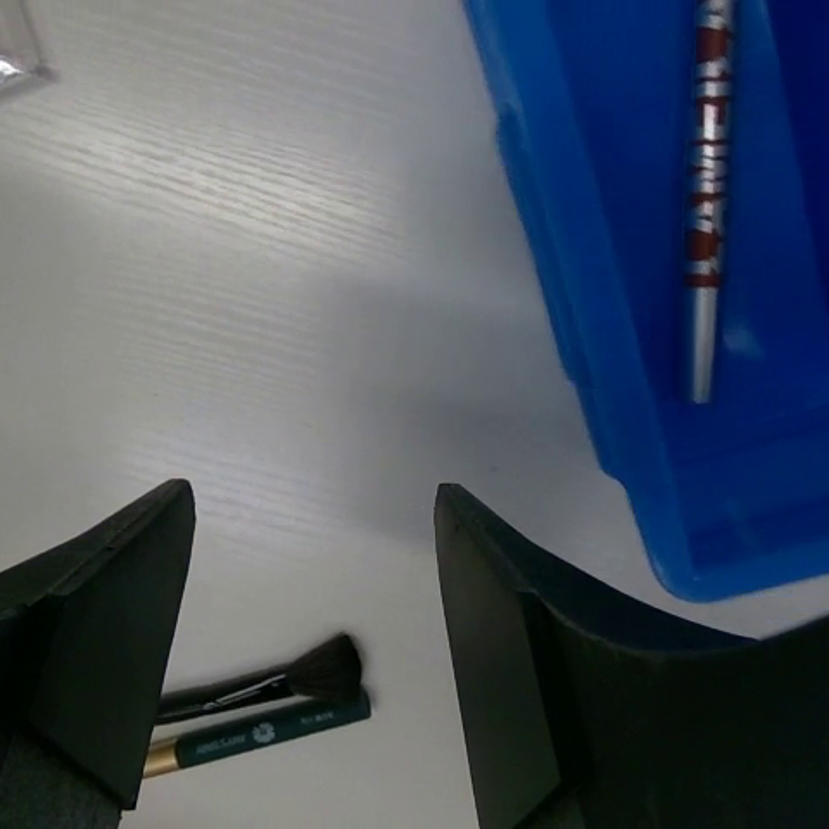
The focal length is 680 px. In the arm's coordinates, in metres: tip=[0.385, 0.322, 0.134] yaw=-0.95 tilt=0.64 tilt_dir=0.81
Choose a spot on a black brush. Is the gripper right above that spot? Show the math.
Black brush: pixel (325, 674)
Spot straight below the gripper: (367, 388)
Gap right in the image ≈ -0.016 m
Gap up in the image ≈ -0.124 m
Image right, in the arm's axes = (cos(yaw), sin(yaw)) = (cos(-0.95), sin(-0.95)) = (0.582, -0.813)
Image up, in the arm's axes = (-sin(yaw), cos(yaw)) = (0.813, 0.582)
Move = gap right * image right + gap up * image up = -0.016 * (0.582, -0.813) + (-0.124) * (0.813, 0.582) = (-0.110, -0.059) m
New position = tip + move = (0.385, 0.322) + (-0.110, -0.059) = (0.275, 0.263) m
Length of the move = sqrt((-0.110)^2 + (-0.059)^2) = 0.125 m
Lined up (within 0.02 m)? 0.125 >= 0.02, so no
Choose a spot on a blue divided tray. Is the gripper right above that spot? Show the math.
Blue divided tray: pixel (750, 487)
Spot straight below the gripper: (367, 388)
Gap right in the image ≈ 0.124 m
Gap up in the image ≈ -0.020 m
Image right, in the arm's axes = (cos(yaw), sin(yaw)) = (cos(-0.95), sin(-0.95)) = (0.582, -0.813)
Image up, in the arm's axes = (-sin(yaw), cos(yaw)) = (0.813, 0.582)
Move = gap right * image right + gap up * image up = 0.124 * (0.582, -0.813) + (-0.020) * (0.813, 0.582) = (0.056, -0.112) m
New position = tip + move = (0.385, 0.322) + (0.056, -0.112) = (0.441, 0.210) m
Length of the move = sqrt(0.056^2 + (-0.112)^2) = 0.125 m
Lined up (within 0.02 m)? 0.125 >= 0.02, so no
